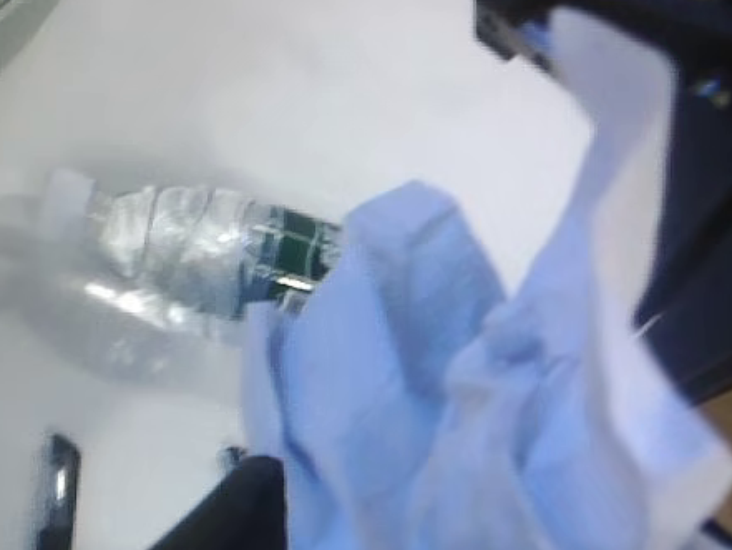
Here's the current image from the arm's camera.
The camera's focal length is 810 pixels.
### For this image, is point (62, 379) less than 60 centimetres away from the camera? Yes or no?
yes

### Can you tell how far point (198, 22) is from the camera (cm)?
45.8

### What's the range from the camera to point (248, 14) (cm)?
47.4

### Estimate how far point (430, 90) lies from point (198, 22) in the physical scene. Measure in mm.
143

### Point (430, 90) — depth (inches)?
20.1

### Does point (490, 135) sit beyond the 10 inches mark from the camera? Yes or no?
yes

